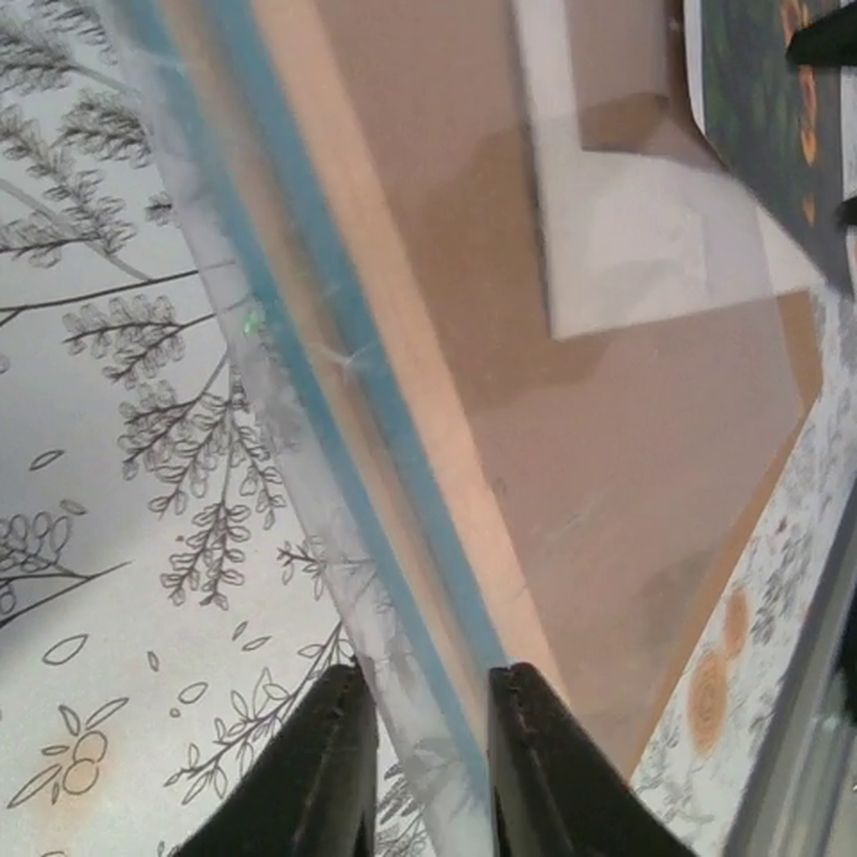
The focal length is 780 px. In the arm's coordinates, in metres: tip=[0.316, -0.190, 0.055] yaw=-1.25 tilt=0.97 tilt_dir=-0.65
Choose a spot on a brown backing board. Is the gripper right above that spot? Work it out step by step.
Brown backing board: at (609, 463)
Spot straight below the gripper: (203, 647)
Offset right in the picture ≈ 0.135 m
Offset up in the picture ≈ 0.029 m
Picture right, in the arm's axes = (cos(yaw), sin(yaw)) = (cos(-1.25), sin(-1.25)) = (0.315, -0.949)
Picture up, in the arm's axes = (-sin(yaw), cos(yaw)) = (0.949, 0.315)
Move = offset right × picture right + offset up × picture up = 0.135 × (0.315, -0.949) + 0.029 × (0.949, 0.315) = (0.070, -0.119) m
New position = tip + move = (0.316, -0.190) + (0.070, -0.119) = (0.386, -0.309) m
Distance to move = √(0.070² + (-0.119)²) = 0.138 m
Lined up (within 0.02 m)? 0.138 ≥ 0.02, so no
